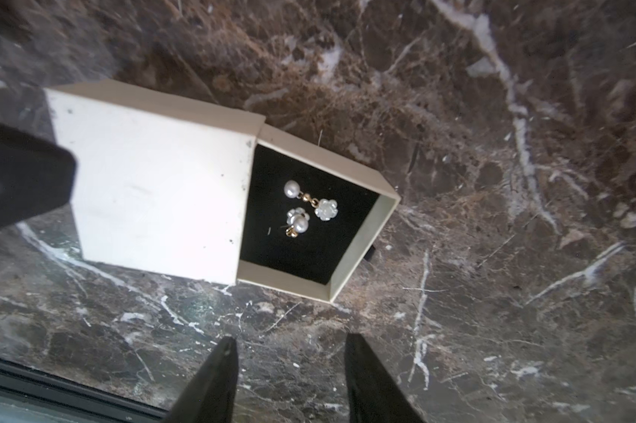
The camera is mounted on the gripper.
**Is the earring located at [325, 206] beyond where the jaws end up after a 72 mm advance along their pointing direction?**
Nope.

**What left-right shift would put the TCP in line with the earring located at [325, 206]?**
Right: 17 mm.

**How far should the fingers shift up or down, in the wrist frame, to be in line with the earring located at [325, 206]?**
Up: 29 mm.

